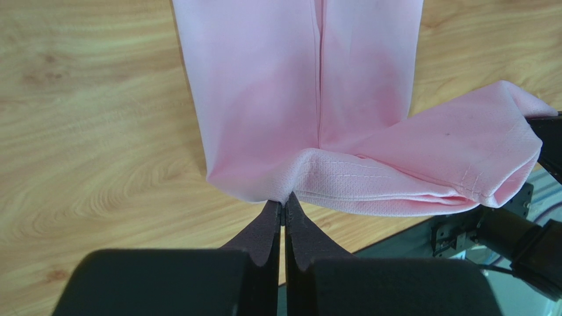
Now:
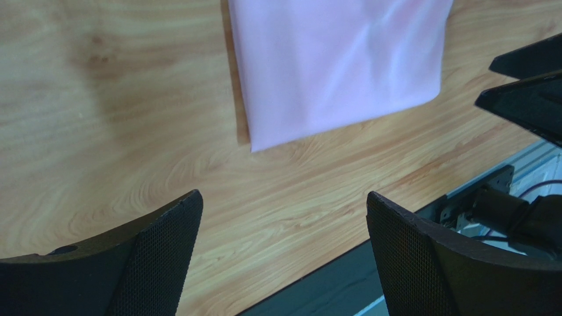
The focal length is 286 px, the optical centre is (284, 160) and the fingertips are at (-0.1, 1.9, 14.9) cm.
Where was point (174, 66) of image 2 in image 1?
[126, 81]
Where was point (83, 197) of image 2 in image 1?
[45, 200]
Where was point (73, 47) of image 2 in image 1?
[28, 65]
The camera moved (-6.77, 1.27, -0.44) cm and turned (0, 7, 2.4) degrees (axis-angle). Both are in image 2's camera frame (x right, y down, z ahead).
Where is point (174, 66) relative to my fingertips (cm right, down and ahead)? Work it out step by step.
Match in image 1: (126, 81)
Lens distortion: small
Without the rotation = (126, 81) rotated by (0, -7, -2.4) degrees = (73, 83)
Shift in x = 73 − 174 = -101 px
Pixels from centre = 73 − 284 = -211 px
Depth = (focal length × move right − pixels from centre × move ahead) / shift = (286 × (-6.77) − (-211) × (-0.44)) / (-101) = (-1936.22 − 92.84) / (-101) = -2029.06 / (-101) = 20.1 cm
Right of the camera ≈ -7.9 cm
Down from the camera ≈ -6.7 cm
From the fingertips = (right, down, depth) − fingertips = (-7.9, -6.7, 20.1) − (-0.1, 1.9, 14.9) = (-7.8, -8.6, 5.2) cm
Would closing now pinch that exact spot? no
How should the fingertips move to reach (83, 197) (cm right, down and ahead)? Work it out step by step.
Match in image 1: (45, 200)
Lens distortion: small
Without the rotation = (45, 200) rotated by (0, -7, -2.4) degrees = (-19, 217)
Shift in x = -19 − 83 = -102 px
Pixels from centre = -19 − 284 = -303 px
Depth = (focal length × move right − pixels from centre × move ahead) / shift = (286 × (-6.77) − (-303) × (-0.44)) / (-102) = (-1936.22 − 133.32) / (-102) = -2069.54 / (-102) = 20.3 cm
Right of the camera ≈ -14.5 cm
Down from the camera ≈ 2.7 cm
From the fingertips = (right, down, depth) − fingertips = (-14.5, 2.7, 20.3) − (-0.1, 1.9, 14.9) = (-14.4, 0.8, 5.4) cm
Would closing now pinch that exact spot? no
